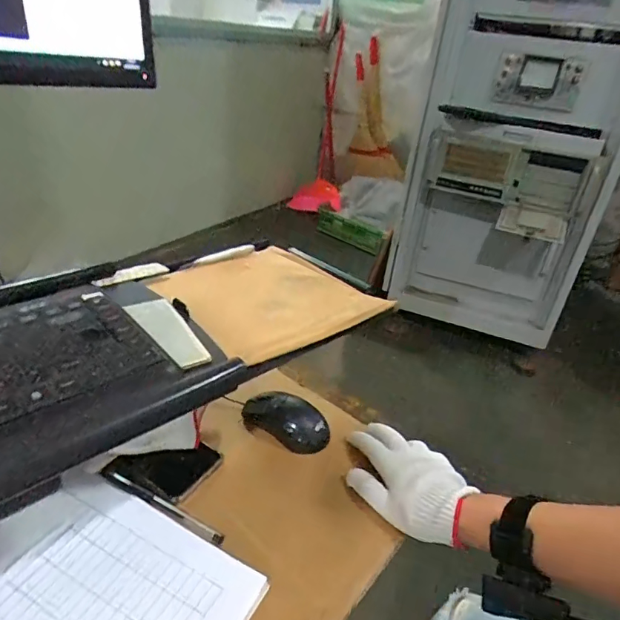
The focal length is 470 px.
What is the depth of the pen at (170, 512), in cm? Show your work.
Edge pixels: (105, 472), (222, 542)
Real span parallel to the image plane ~ 13.5 cm
Span in pixels = sqrt((222 - 105)**2 + (542 - 472)**2) = 136 px
Depth = focal length * real span / span in pixels = 470 * 13.5 / 136 = 46.7 cm
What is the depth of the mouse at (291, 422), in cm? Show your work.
Edge pixels: (247, 400), (328, 444)
Real span parallel to the image plane ~ 11.4 cm
Span in pixels = sqrt((328 - 247)**2 + (444 - 400)**2) = 92 px
Depth = focal length * real span / span in pixels = 470 * 11.4 / 92 = 58.2 cm
